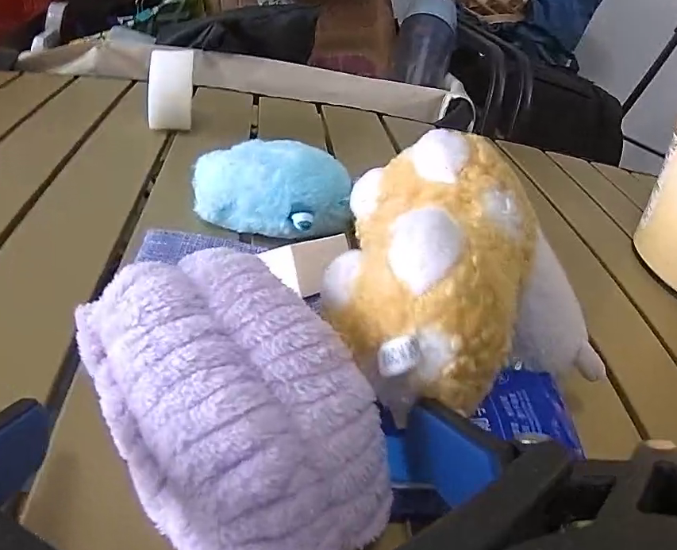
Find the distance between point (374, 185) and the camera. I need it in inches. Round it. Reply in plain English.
Seen from the camera, point (374, 185) lies at a depth of 8in.

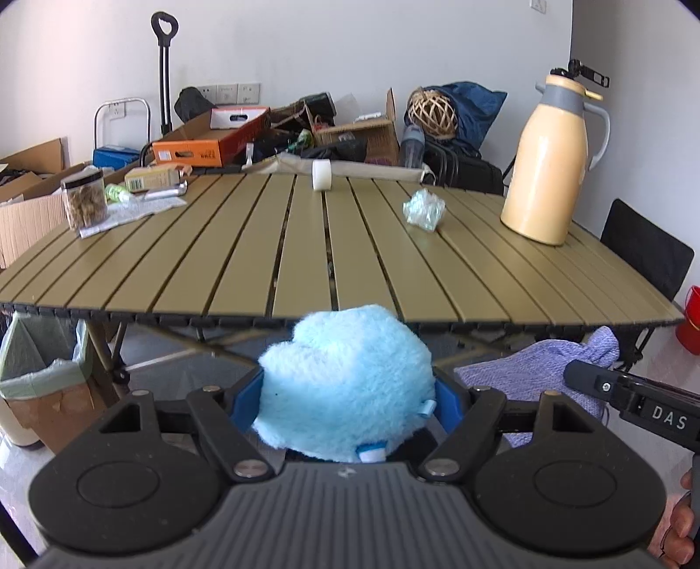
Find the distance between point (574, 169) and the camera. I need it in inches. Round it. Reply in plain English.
Seen from the camera, point (574, 169) lies at a depth of 18in.

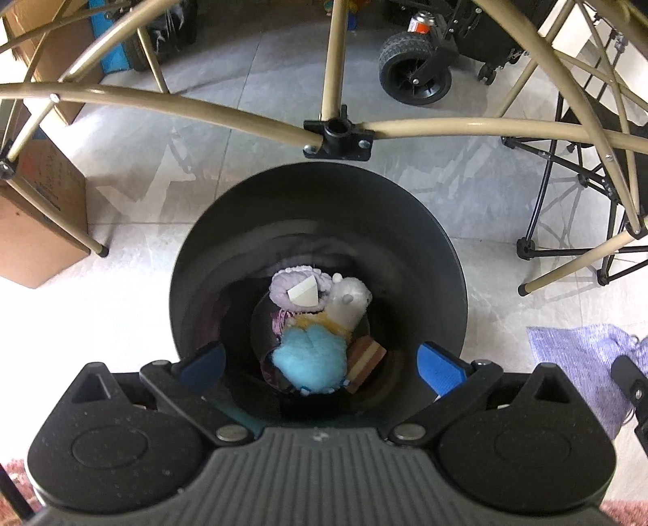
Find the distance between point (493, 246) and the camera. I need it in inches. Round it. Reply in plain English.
Seen from the camera, point (493, 246) lies at a depth of 21in.

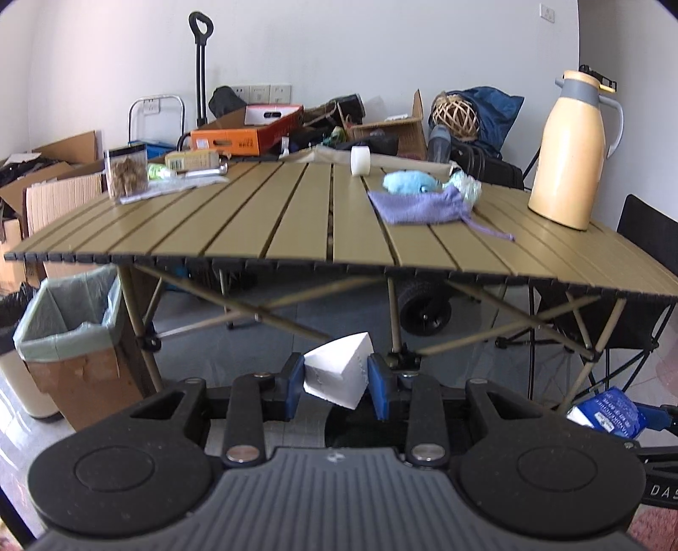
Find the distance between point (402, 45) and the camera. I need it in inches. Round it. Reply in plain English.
Seen from the camera, point (402, 45) lies at a depth of 40in.

